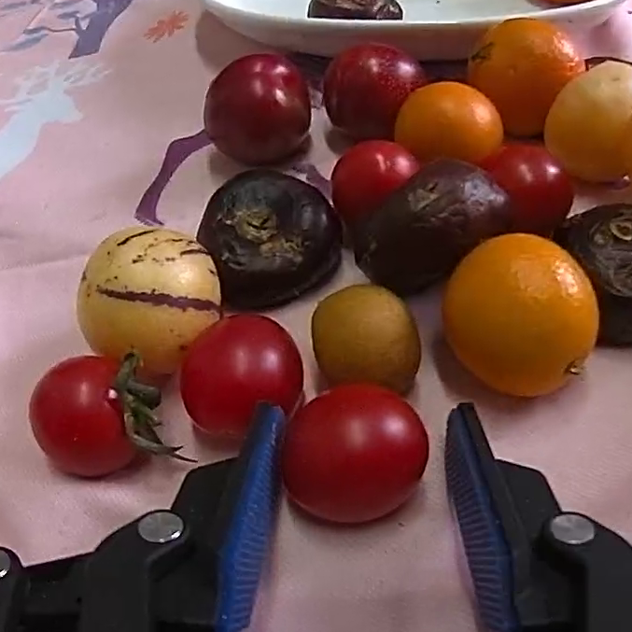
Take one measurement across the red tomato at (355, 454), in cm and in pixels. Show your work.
True span: about 3.0 cm
Endpoints: (355, 381), (355, 526)
Apparent span = 526 - 381 = 145 px
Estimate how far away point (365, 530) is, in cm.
11.4
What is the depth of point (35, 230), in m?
0.199
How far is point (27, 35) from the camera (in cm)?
37.8
